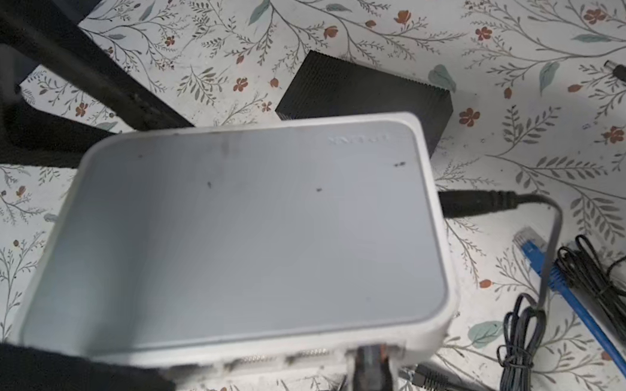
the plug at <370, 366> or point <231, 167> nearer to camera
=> the plug at <370, 366>
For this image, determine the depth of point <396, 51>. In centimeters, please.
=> ~37.4 cm
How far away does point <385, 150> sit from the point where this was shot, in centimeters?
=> ~11.8 cm
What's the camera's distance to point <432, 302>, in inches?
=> ~3.5 in
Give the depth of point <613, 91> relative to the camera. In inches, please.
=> ~11.0 in
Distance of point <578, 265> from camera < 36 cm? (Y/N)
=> Y
